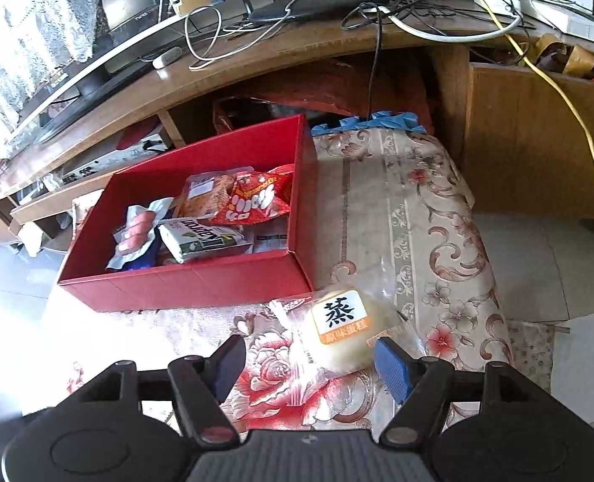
Give the depth of the red box near (189, 278) relative to the camera. In m, please. Number only. 0.241
Give the depth of the wooden desk near (263, 53) relative to the camera. In m, please. Number only. 0.328
Give the depth of the wooden cabinet near (537, 145) relative to the camera. In m, please. Number only. 0.290
Give the depth of the floral cloth near (390, 229) relative to the camera. In m, please. Number only. 0.279
Give the depth of the tiled floor near (559, 272) relative to the camera. In m, please. Number only. 0.435
Give the depth of point (360, 252) relative to the camera. In m, please. Number only. 0.275
Tell me the distance from the viewpoint to point (173, 175). In m, please. Number only. 0.387
Point (61, 342) is how far from the camera? In m, please. Number only. 0.315
